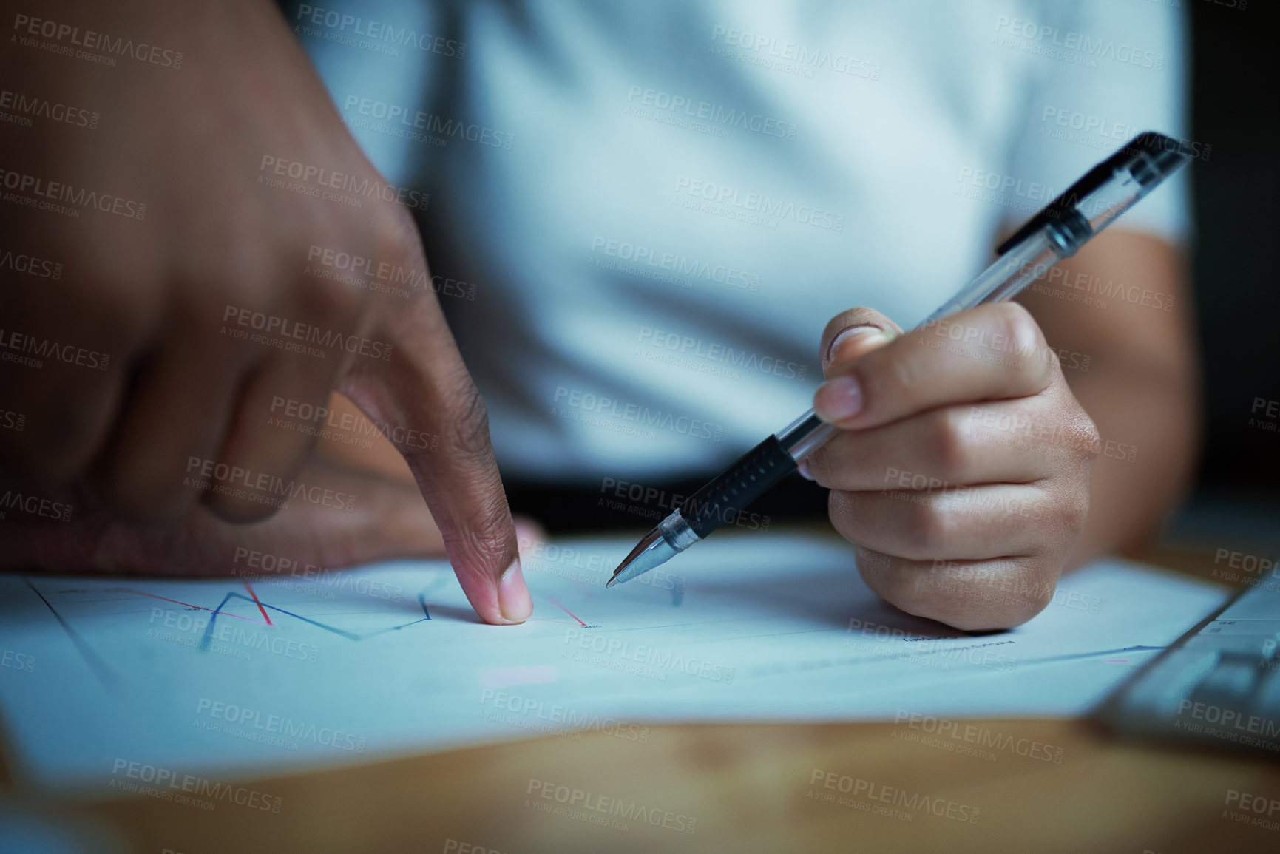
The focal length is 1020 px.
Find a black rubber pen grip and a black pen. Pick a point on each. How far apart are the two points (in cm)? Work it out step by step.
Black rubber pen grip: at (737, 486), depth ~ 20.6 cm
Black pen: at (989, 286), depth ~ 21.3 cm
Offset in the image plane ~ 6.8 cm
Depth offset = 21.3 - 20.6 = 0.7 cm
Total distance = sqrt(offset in the image plane**2 + depth offset**2) = sqrt(6.8**2 + 0.7**2) = 6.8 cm
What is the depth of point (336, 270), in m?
0.200
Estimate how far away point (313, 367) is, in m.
0.202
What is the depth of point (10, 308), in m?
0.179
